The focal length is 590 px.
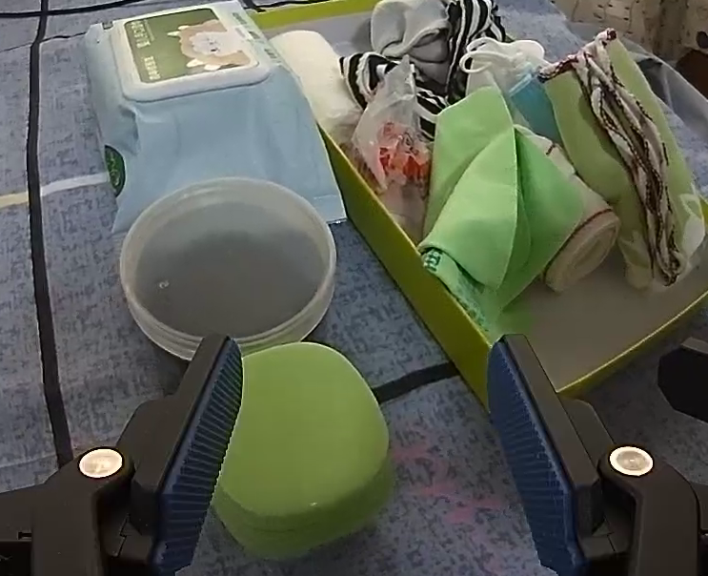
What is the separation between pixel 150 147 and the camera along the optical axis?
0.212 metres

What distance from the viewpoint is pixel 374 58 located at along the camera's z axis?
29.0 centimetres

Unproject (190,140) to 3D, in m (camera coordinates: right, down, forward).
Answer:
(-0.065, -0.056, 0.218)

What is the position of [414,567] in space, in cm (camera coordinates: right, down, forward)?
(2.0, 9.5, 18.1)

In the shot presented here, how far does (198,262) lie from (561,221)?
13.8 cm

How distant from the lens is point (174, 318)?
167mm

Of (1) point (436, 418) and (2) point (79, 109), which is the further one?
(2) point (79, 109)

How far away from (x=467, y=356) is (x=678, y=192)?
128 mm

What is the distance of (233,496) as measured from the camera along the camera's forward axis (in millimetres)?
137

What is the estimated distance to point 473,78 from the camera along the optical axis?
284 mm

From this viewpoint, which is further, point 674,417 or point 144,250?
point 674,417

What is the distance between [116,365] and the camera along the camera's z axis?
0.218 metres

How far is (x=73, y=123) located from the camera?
0.984 ft

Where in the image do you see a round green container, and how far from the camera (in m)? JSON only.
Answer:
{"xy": [302, 447], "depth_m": 0.146}

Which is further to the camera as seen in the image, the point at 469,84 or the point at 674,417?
the point at 469,84

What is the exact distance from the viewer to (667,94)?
0.685 metres

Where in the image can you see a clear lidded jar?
[226,261]

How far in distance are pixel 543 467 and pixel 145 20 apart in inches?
10.92

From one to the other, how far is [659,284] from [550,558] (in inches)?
8.01
